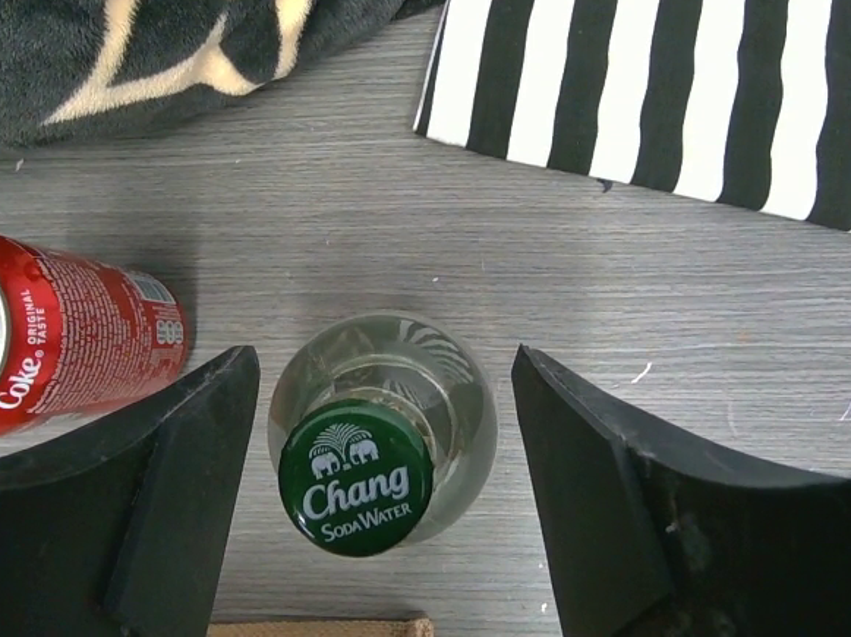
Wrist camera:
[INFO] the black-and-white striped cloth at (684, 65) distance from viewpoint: 25.8 centimetres
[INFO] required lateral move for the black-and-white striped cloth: right
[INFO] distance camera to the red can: 16.8 centimetres
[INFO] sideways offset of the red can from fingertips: left 10.1 centimetres
